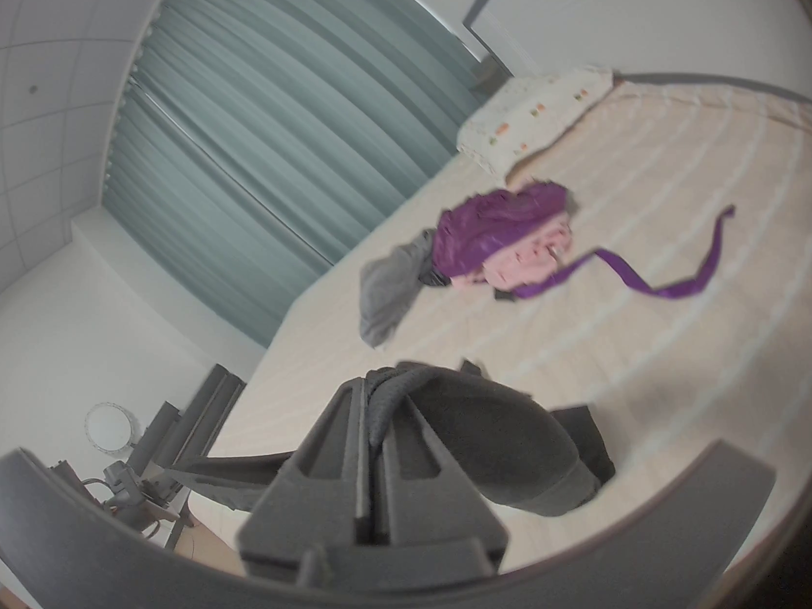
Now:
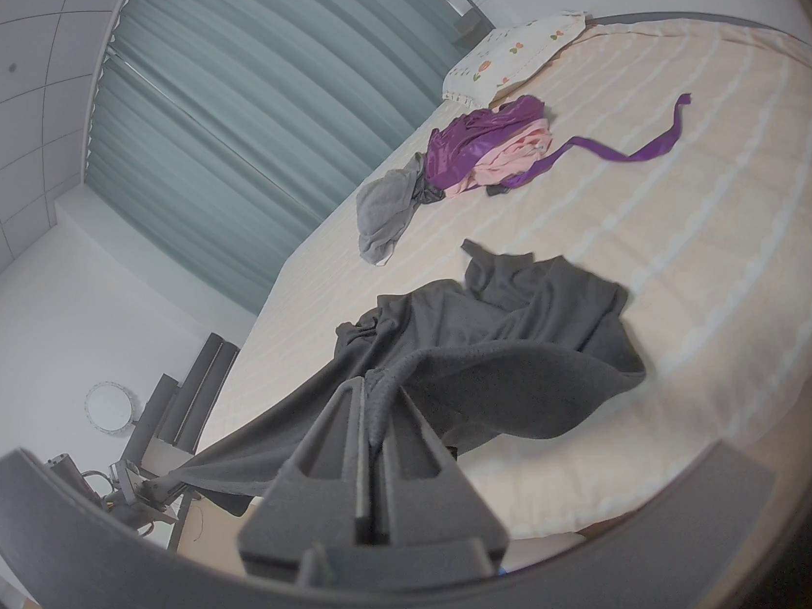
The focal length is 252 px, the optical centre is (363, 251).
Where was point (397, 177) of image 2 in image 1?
[402, 256]
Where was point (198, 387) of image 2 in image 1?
[199, 418]
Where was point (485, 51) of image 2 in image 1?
[503, 106]
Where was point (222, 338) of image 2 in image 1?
[227, 370]
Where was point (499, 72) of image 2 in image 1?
[517, 138]
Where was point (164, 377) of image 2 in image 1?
[166, 405]
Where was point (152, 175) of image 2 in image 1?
[167, 205]
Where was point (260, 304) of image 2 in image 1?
[267, 339]
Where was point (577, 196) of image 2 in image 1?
[591, 331]
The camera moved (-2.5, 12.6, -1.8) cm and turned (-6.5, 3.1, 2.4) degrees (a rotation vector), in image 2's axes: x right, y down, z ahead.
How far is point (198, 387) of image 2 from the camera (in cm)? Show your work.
Same point in image 1: (199, 418)
Lens distortion: too large to triangulate
Estimated depth ≈ 199.3 cm
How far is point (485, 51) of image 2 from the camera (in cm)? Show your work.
Same point in image 1: (503, 106)
Lens distortion: too large to triangulate
Estimated depth ≈ 77.7 cm
